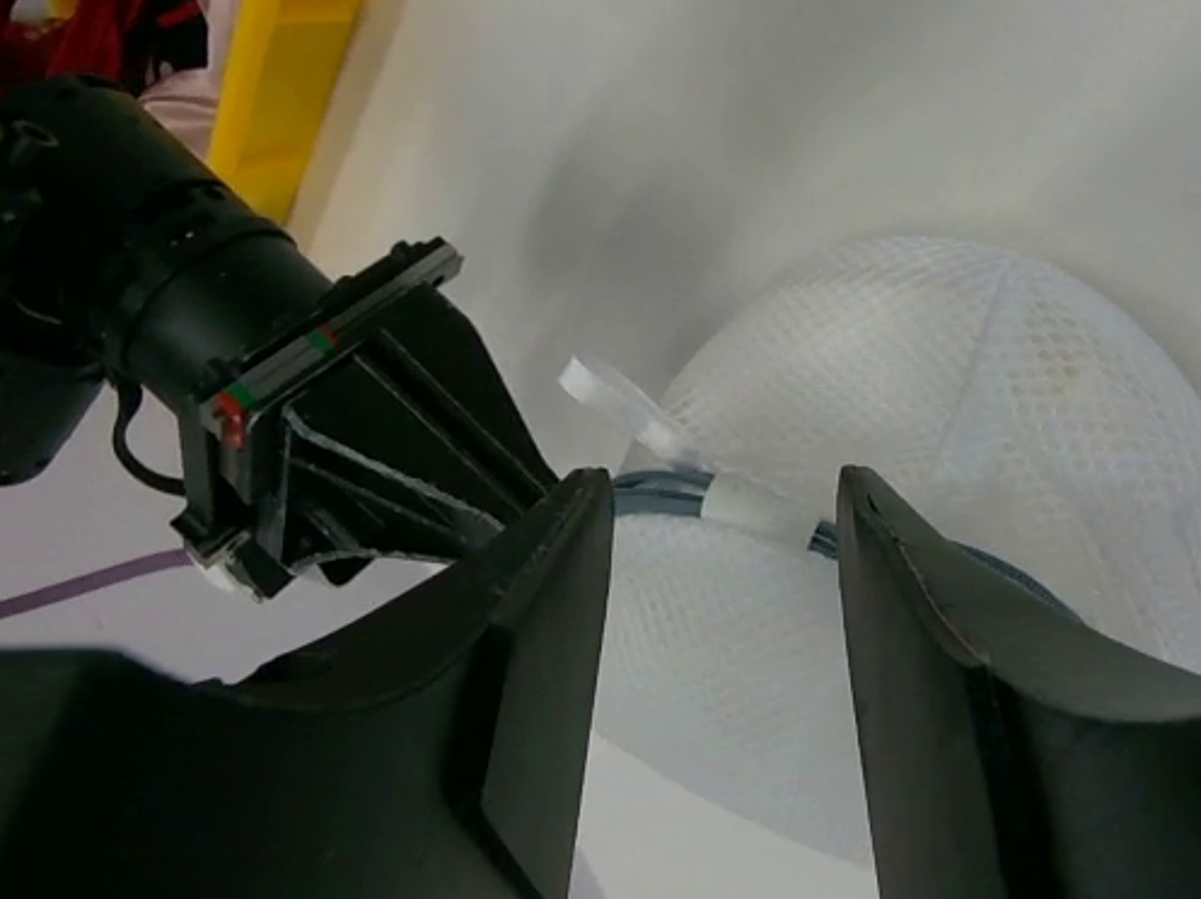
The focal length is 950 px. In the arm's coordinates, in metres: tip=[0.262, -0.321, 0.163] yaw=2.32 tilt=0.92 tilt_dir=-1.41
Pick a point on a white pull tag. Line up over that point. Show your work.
White pull tag: at (614, 395)
Going straight down, the gripper lands at: (1069, 328)
Gap right in the picture ≈ -0.057 m
Gap up in the picture ≈ -0.008 m
Picture right, in the arm's axes = (cos(yaw), sin(yaw)) = (cos(2.32), sin(2.32)) = (-0.681, 0.732)
Picture up, in the arm's axes = (-sin(yaw), cos(yaw)) = (-0.732, -0.681)
Move = gap right × picture right + gap up × picture up = -0.057 × (-0.681, 0.732) + (-0.008) × (-0.732, -0.681) = (0.045, -0.036) m
New position = tip + move = (0.262, -0.321) + (0.045, -0.036) = (0.307, -0.357) m
Distance to move = √(0.045² + (-0.036)²) = 0.058 m
Lined up before the move (within 0.02 m)? 0.058 ≥ 0.02, so no
